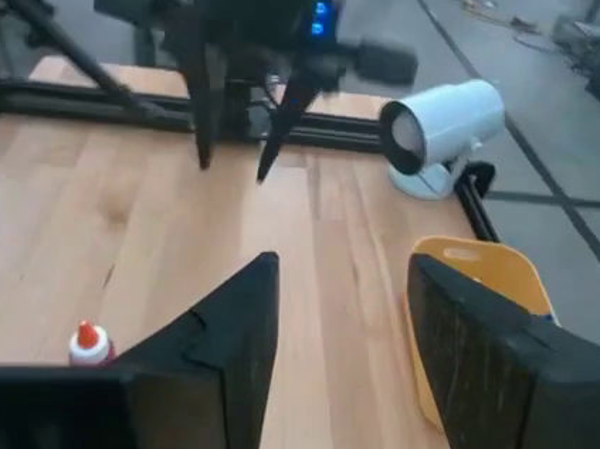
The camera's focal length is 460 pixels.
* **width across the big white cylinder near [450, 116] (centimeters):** 9.8
